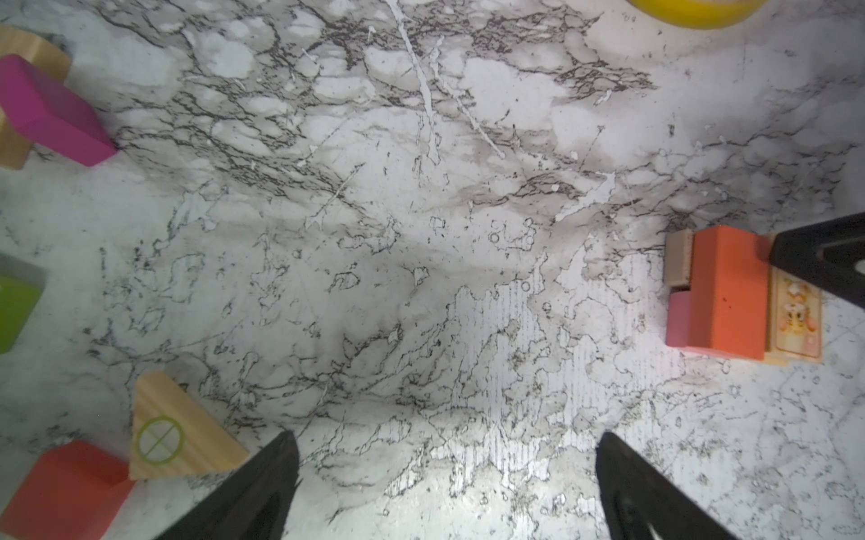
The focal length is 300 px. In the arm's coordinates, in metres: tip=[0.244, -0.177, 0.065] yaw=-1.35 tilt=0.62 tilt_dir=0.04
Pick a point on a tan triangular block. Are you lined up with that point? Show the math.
Tan triangular block: at (172, 434)
Spot straight below the gripper: (426, 401)
Offset right in the picture ≈ -0.109 m
Offset up in the picture ≈ -0.007 m
Picture right, in the arm's axes = (cos(yaw), sin(yaw)) = (cos(-1.35), sin(-1.35)) = (0.219, -0.976)
Picture up, in the arm's axes = (-sin(yaw), cos(yaw)) = (0.976, 0.219)
Move = offset right × picture right + offset up × picture up = -0.109 × (0.219, -0.976) + (-0.007) × (0.976, 0.219) = (-0.031, 0.105) m
Goal = tip + move = (0.244, -0.177) + (-0.031, 0.105) = (0.213, -0.072) m
Length of the move = √((-0.031)² + 0.105²) = 0.109 m
Lined up (within 0.02 m)? 0.109 ≥ 0.02, so no
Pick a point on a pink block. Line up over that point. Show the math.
Pink block: at (678, 320)
Spot straight below the gripper: (426, 401)
Offset right in the picture ≈ 0.140 m
Offset up in the picture ≈ 0.038 m
Picture right, in the arm's axes = (cos(yaw), sin(yaw)) = (cos(-1.35), sin(-1.35)) = (0.219, -0.976)
Picture up, in the arm's axes = (-sin(yaw), cos(yaw)) = (0.976, 0.219)
Move = offset right × picture right + offset up × picture up = 0.140 × (0.219, -0.976) + 0.038 × (0.976, 0.219) = (0.068, -0.128) m
Goal = tip + move = (0.244, -0.177) + (0.068, -0.128) = (0.312, -0.305) m
Length of the move = √(0.068² + (-0.128)²) = 0.145 m
Already lined up (within 0.02 m)? 0.145 ≥ 0.02, so no
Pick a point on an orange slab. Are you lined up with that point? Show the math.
Orange slab: at (728, 289)
Spot straight below the gripper: (426, 401)
Offset right in the picture ≈ 0.148 m
Offset up in the picture ≈ 0.053 m
Picture right, in the arm's axes = (cos(yaw), sin(yaw)) = (cos(-1.35), sin(-1.35)) = (0.219, -0.976)
Picture up, in the arm's axes = (-sin(yaw), cos(yaw)) = (0.976, 0.219)
Move = offset right × picture right + offset up × picture up = 0.148 × (0.219, -0.976) + 0.053 × (0.976, 0.219) = (0.084, -0.133) m
Goal = tip + move = (0.244, -0.177) + (0.084, -0.133) = (0.328, -0.310) m
Length of the move = √(0.084² + (-0.133)²) = 0.157 m
Lined up (within 0.02 m)? 0.157 ≥ 0.02, so no
